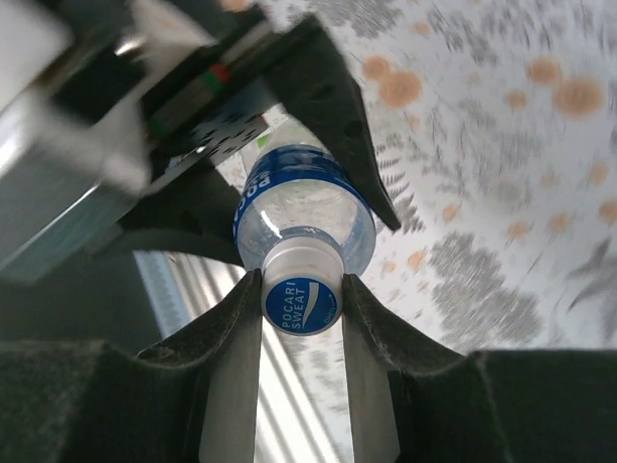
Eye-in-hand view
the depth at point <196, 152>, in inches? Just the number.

6.4

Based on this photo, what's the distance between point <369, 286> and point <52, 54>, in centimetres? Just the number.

37.1

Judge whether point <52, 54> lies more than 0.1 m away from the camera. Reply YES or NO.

NO

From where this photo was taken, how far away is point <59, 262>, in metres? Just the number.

0.086

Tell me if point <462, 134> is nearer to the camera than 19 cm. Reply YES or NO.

NO

